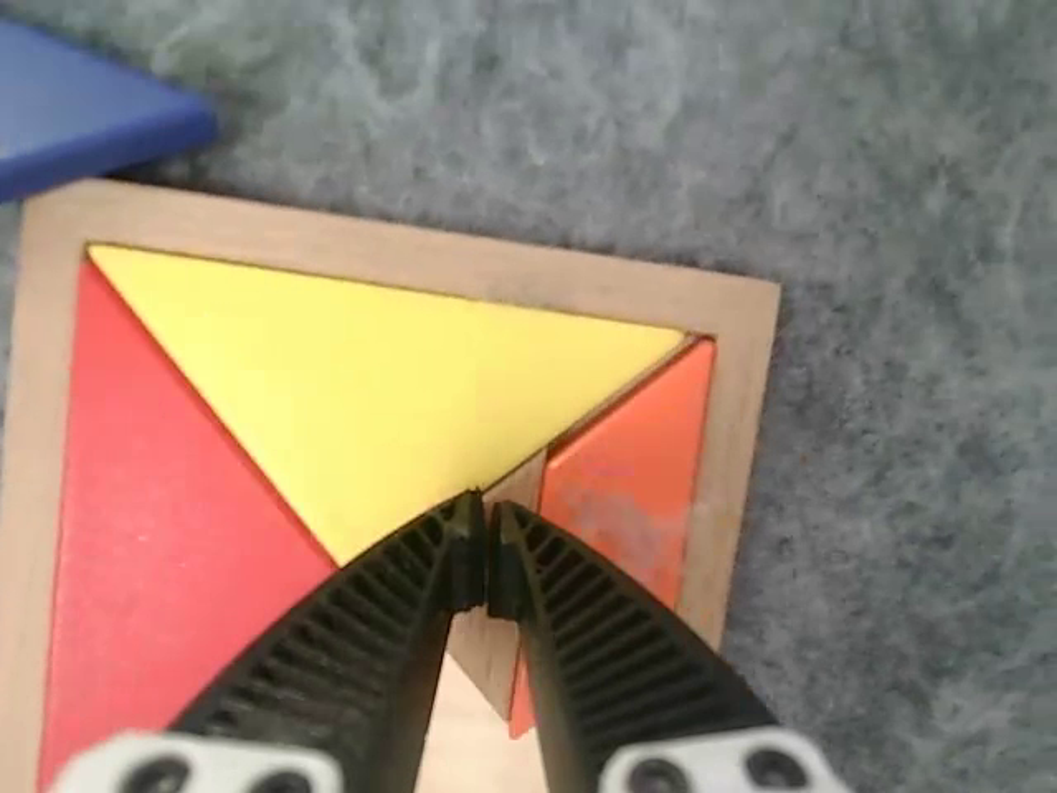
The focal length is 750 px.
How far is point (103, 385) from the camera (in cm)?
12.1
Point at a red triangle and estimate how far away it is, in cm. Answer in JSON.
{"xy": [151, 547], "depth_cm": 12.5}
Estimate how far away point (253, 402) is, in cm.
12.4
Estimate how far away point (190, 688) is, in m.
0.129
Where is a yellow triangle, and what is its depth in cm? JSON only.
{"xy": [398, 389], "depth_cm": 12.5}
